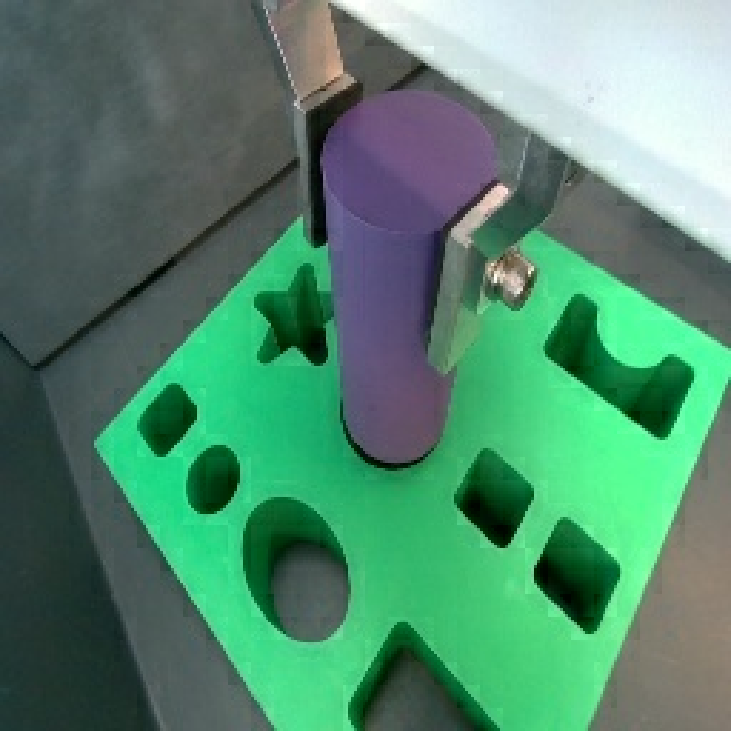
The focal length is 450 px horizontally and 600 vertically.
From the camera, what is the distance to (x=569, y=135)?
2.79 inches

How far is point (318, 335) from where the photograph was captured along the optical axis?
0.987 ft

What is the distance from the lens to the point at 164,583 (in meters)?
0.244

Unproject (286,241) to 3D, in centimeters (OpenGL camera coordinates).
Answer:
(-4.3, 5.9, -27.7)

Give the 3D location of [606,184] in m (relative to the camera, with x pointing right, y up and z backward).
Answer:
(0.190, 0.105, -0.336)

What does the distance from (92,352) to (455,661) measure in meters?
0.289

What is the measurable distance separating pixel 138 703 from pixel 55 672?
0.042 metres

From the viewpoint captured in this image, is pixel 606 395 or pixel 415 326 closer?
pixel 415 326

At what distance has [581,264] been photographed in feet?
0.804

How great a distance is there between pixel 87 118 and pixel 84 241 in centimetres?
6.5

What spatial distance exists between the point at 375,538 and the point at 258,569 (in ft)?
0.210

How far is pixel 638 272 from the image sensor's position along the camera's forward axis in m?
0.300

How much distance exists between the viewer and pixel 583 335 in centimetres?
24.6

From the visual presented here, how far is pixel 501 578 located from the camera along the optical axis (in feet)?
0.598

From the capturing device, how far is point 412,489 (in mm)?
202

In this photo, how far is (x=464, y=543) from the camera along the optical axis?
0.189 meters

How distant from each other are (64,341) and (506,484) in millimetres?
309

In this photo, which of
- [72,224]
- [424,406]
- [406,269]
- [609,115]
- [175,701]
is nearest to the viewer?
[609,115]

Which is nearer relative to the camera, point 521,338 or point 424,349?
point 424,349

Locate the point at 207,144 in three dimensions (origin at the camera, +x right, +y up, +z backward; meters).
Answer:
(-0.117, 0.132, -0.349)

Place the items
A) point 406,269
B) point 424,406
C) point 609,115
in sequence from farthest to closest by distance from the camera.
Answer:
point 424,406 > point 406,269 > point 609,115

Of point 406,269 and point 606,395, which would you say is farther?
point 606,395

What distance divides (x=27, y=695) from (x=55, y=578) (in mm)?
53
